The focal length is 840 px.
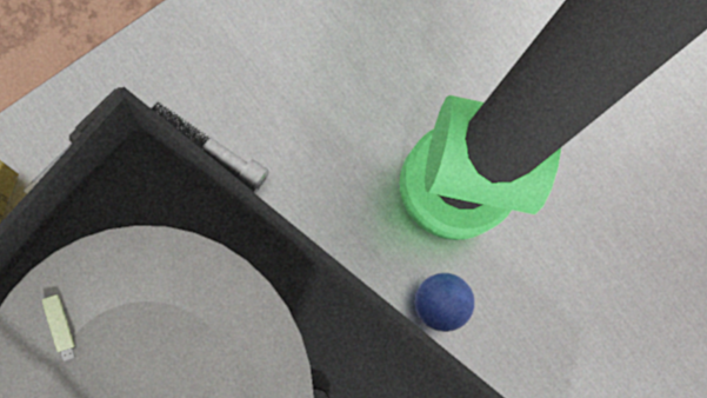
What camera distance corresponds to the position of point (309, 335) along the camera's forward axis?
2.002 ft

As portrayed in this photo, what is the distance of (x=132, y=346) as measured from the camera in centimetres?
55.0

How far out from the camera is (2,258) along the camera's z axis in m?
0.561

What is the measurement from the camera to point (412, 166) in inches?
23.98

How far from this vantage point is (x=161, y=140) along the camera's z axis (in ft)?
1.994

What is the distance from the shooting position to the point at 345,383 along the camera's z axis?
607mm

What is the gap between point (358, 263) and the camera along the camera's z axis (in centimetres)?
62.7

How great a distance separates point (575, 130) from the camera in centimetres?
42.4

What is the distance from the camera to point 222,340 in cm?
54.6
